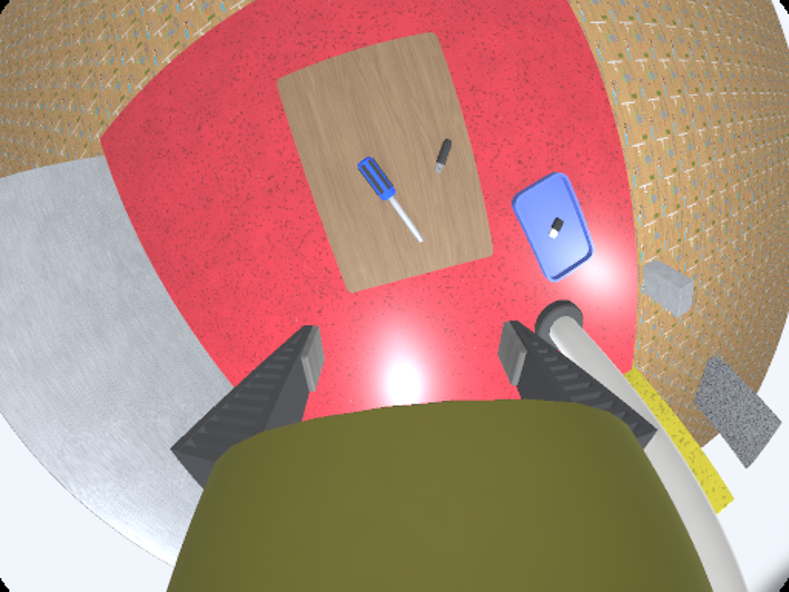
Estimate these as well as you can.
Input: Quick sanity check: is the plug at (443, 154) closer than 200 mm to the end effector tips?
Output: No
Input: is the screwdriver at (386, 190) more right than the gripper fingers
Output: No
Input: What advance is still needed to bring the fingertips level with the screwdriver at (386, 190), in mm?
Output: 291 mm
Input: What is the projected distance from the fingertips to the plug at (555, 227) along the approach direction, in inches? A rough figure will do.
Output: 12 in
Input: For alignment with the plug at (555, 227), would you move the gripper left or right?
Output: Right
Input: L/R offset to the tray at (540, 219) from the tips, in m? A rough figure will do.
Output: Right by 0.20 m
